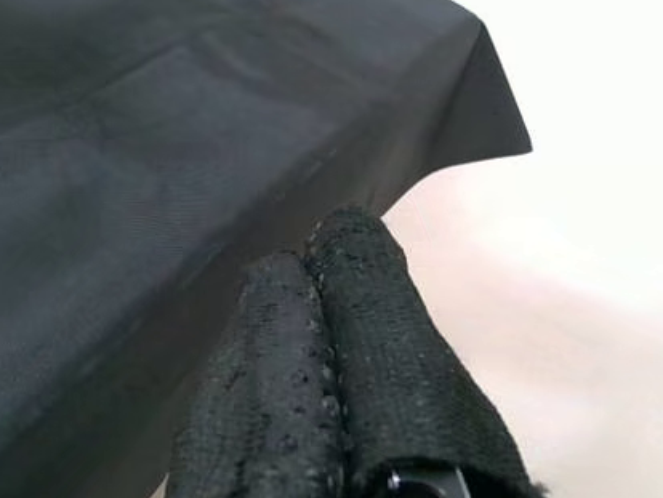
- Tell which is farther away: the surface at x=130, y=404 or the surface at x=330, y=434.
- The surface at x=130, y=404
- What is the depth value of the surface at x=117, y=321?
- Around 7.0 inches
- What's the depth to the surface at x=128, y=52?
- Around 10.0 inches
- distance from camera to the surface at x=212, y=245?
- Around 8.3 inches
- How far from the surface at x=130, y=404 is the surface at x=330, y=434?
- Around 5.5 inches
